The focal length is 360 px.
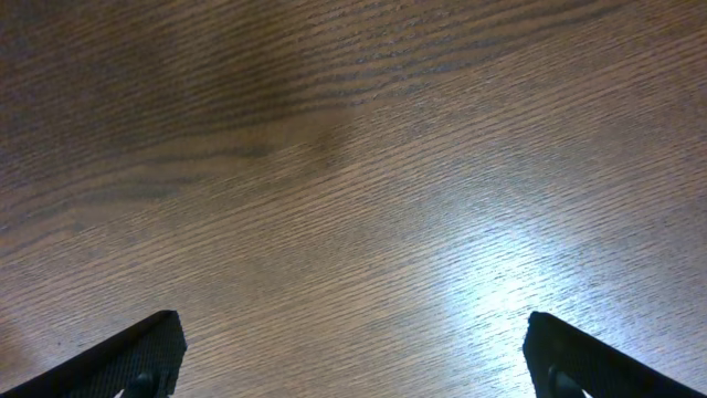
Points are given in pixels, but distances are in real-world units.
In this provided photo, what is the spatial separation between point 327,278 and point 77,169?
129 mm

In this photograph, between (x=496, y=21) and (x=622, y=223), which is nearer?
(x=496, y=21)

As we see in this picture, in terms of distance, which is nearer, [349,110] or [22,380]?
[349,110]

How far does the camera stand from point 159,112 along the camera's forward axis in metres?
0.163

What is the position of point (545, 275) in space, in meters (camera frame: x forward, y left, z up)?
(0.184, -0.100, -0.040)

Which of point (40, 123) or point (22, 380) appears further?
point (22, 380)

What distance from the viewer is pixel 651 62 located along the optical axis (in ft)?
0.540

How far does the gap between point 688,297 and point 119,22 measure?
1.018 ft

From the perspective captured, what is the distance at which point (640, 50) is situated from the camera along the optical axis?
163 millimetres

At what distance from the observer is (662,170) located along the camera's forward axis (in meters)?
0.175

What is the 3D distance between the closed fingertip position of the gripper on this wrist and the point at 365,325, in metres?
0.097

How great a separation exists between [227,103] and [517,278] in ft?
0.546

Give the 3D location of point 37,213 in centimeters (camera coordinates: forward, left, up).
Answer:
(17.0, 15.0, -0.8)

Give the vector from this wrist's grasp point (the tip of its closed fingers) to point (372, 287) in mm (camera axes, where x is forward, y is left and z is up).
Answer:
(87, -12, -11)

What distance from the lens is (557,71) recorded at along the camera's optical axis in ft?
0.538

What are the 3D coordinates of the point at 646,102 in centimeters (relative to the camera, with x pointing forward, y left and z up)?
(16.8, -14.0, 4.5)

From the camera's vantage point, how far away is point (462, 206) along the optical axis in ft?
0.574

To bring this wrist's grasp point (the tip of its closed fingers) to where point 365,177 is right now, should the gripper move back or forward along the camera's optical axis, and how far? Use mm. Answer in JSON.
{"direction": "forward", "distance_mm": 76}

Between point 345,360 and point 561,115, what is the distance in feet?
0.536

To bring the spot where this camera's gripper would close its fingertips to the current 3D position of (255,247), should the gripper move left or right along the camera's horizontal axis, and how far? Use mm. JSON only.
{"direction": "left", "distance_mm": 46}

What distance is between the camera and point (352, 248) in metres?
0.178

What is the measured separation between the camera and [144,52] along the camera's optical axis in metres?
0.157

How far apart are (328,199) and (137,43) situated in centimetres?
10.9

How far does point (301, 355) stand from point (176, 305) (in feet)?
0.226

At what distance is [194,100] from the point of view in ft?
0.531
